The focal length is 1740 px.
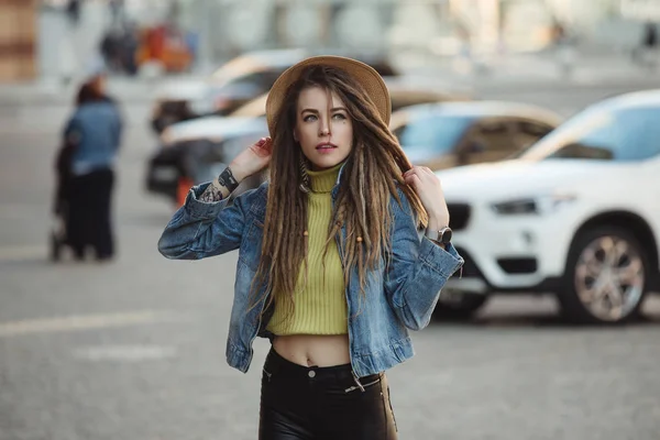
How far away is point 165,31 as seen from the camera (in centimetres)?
5416

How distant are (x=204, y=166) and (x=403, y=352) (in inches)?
680

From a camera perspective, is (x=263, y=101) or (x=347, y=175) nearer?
(x=347, y=175)

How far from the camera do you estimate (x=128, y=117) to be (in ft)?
142

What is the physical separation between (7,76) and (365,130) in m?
49.3

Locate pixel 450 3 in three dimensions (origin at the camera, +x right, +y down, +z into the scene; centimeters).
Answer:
(519, -931, 7494)

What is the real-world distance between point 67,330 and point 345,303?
7549 millimetres

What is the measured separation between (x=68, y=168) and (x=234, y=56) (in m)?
47.0

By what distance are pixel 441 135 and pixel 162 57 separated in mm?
37931

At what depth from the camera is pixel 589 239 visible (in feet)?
39.1

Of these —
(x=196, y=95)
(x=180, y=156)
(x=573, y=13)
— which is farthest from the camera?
(x=573, y=13)

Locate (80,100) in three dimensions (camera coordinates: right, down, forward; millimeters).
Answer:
(-2389, -1144, 16688)

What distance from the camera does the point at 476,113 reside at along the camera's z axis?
683 inches

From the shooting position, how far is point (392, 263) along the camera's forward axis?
4586 millimetres

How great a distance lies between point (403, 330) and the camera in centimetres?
462

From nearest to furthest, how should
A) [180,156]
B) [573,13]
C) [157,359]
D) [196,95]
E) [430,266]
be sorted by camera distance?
[430,266], [157,359], [180,156], [196,95], [573,13]

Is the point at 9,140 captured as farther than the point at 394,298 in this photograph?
Yes

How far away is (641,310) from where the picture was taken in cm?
1304

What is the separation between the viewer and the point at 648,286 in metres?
12.1

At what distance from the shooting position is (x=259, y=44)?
6788 centimetres

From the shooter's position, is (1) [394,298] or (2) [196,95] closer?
(1) [394,298]

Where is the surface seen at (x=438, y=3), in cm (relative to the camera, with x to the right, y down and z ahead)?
(459, -916, 7375)

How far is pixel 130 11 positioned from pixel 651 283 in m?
56.7
